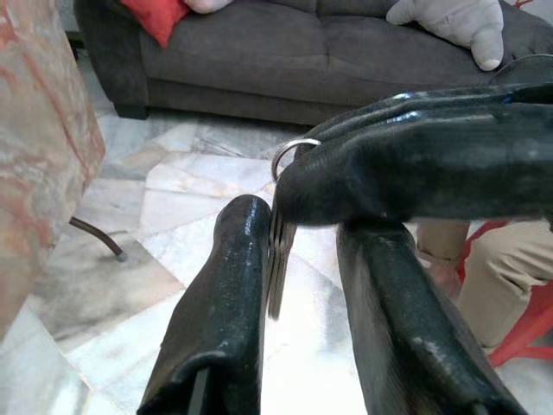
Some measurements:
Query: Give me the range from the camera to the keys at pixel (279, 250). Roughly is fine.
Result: 9cm.
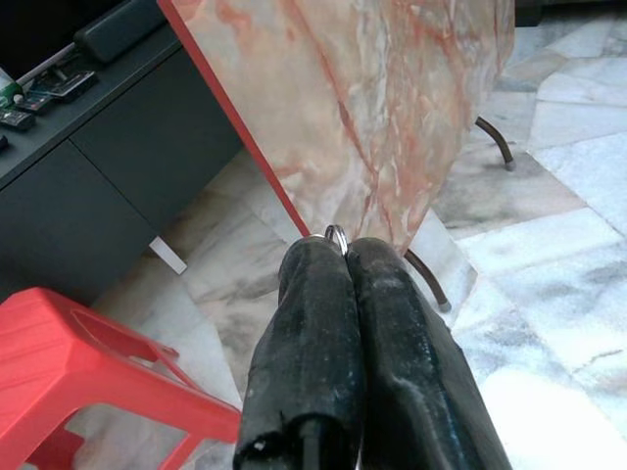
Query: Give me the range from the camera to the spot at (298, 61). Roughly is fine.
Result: 41cm.
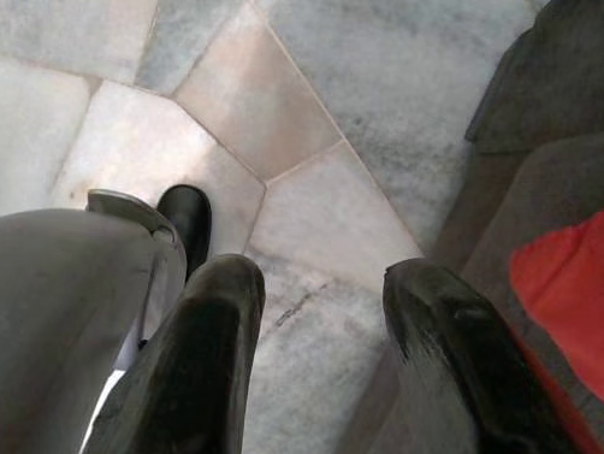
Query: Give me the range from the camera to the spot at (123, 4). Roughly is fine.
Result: 55cm.
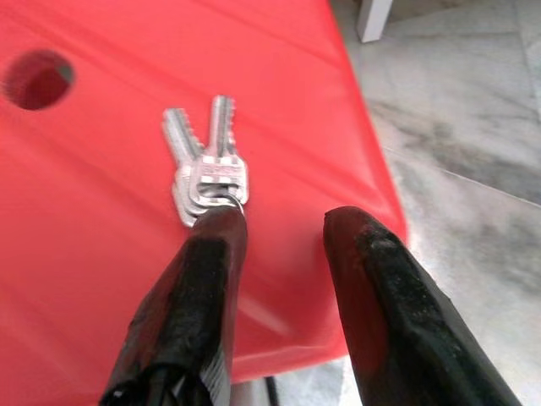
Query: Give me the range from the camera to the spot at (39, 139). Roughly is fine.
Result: 14cm.
